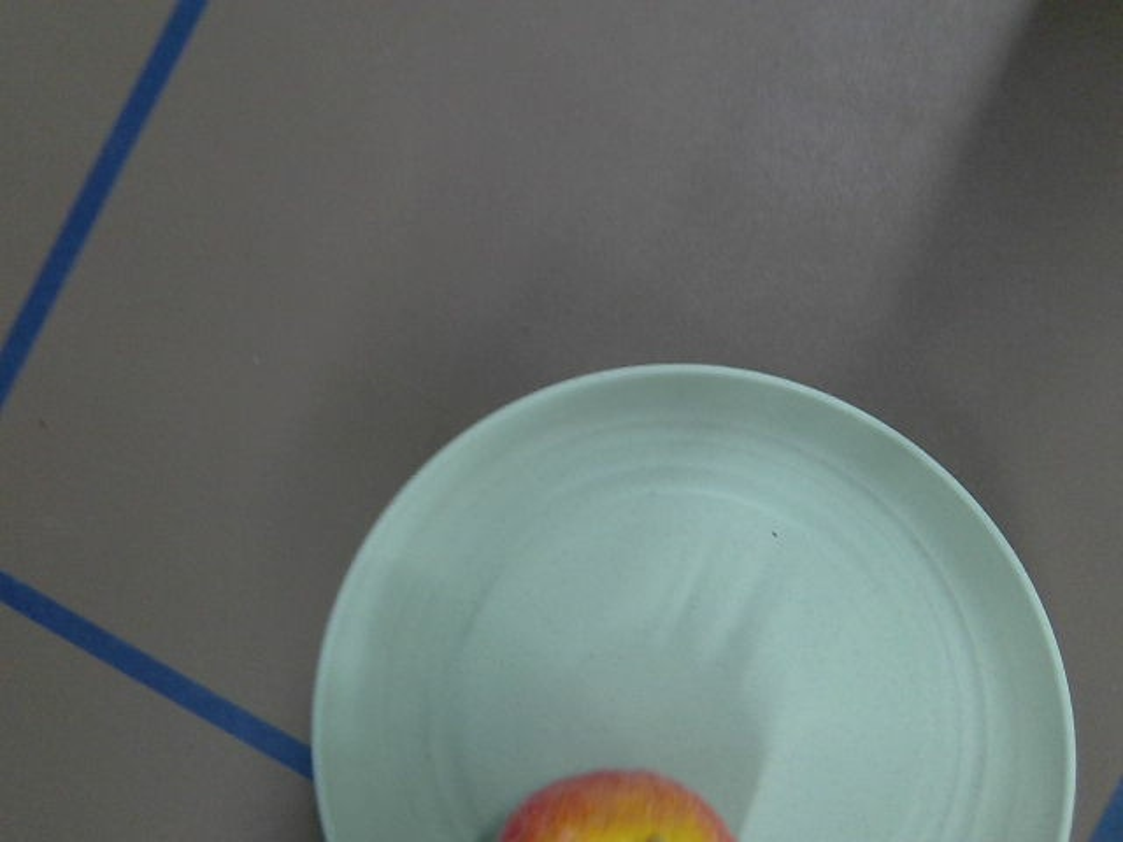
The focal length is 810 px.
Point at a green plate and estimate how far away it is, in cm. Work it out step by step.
Location: (695, 574)
Opposite edges: (337, 603), (1039, 603)
Span in pixels = 1039 - 337 = 702 px
Physical span ≈ 21.2 cm
Depth = focal length · physical span / span in pixels = 810 · 21.2 / 702 = 24.5 cm
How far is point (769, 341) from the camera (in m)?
0.27
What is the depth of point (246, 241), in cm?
28.1
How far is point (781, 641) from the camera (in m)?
0.26
